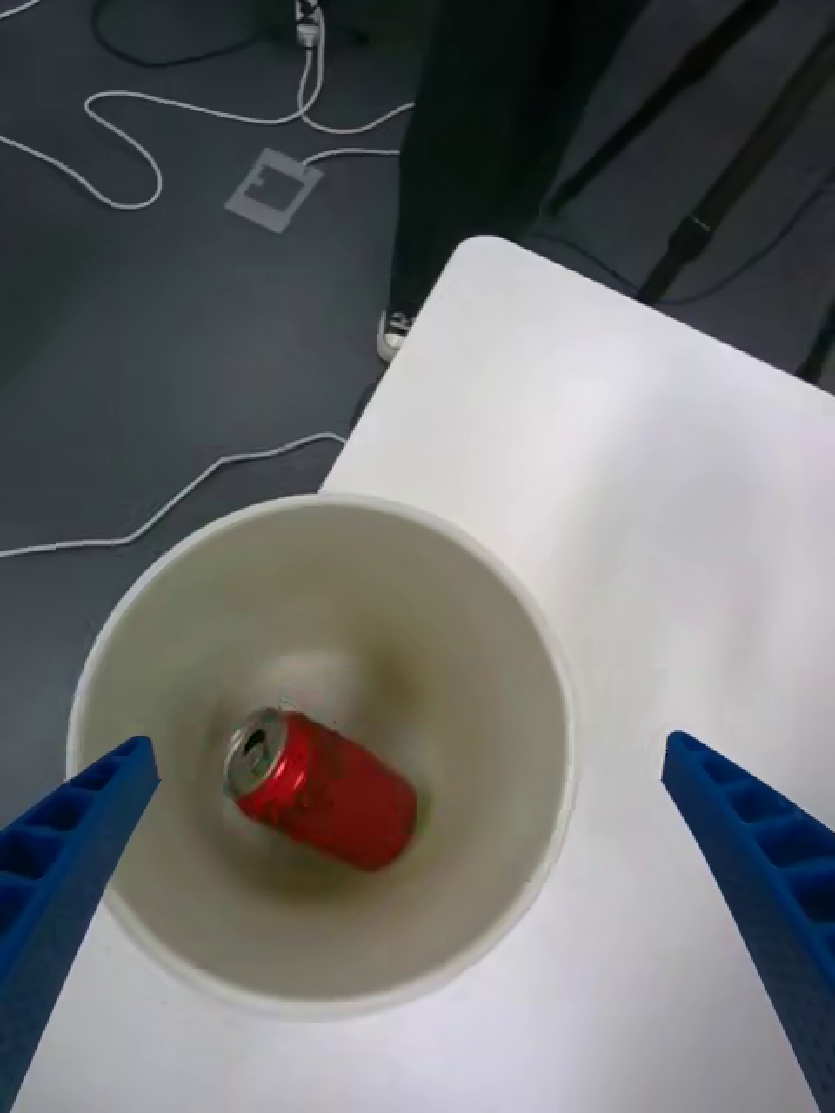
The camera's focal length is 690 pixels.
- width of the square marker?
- About 14.9 centimeters across.
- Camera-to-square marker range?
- Somewhere near 158.8 centimeters.
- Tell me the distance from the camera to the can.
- Around 35.3 centimeters.
